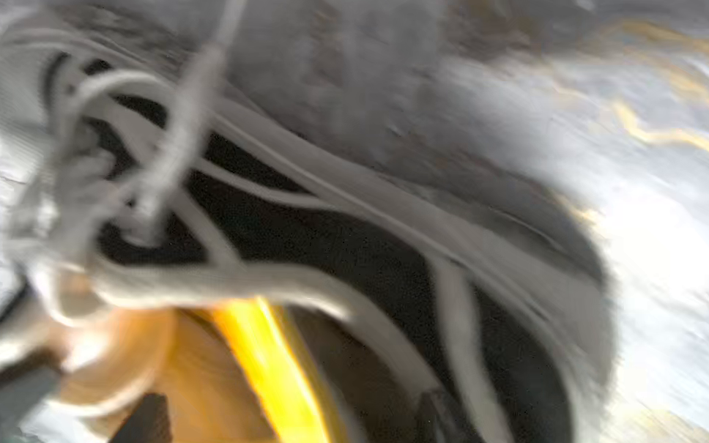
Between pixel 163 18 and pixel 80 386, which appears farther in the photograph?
pixel 163 18

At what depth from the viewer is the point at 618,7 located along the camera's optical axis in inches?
5.11

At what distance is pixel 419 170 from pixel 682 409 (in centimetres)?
10.5

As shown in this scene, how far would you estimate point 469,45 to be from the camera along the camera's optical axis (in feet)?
0.477

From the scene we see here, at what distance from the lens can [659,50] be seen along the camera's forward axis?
5.18 inches

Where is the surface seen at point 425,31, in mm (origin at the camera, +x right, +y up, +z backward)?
(21, 55, -147)

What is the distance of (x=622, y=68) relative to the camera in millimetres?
136

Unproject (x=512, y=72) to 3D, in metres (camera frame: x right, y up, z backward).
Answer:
(0.045, 0.041, -0.145)

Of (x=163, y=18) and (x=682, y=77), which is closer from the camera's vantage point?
(x=682, y=77)

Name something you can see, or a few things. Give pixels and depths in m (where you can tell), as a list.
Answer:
- orange insole (277, 365): 0.129 m
- shoe (376, 244)

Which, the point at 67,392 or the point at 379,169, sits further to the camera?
the point at 379,169

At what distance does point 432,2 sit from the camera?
5.63 inches

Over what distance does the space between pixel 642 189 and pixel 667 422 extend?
7.5cm

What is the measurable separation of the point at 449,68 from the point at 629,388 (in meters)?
0.112

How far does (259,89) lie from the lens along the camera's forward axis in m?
0.175

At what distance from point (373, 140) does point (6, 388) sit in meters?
0.123

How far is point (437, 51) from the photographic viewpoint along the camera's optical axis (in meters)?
0.149

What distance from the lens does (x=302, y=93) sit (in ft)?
0.559
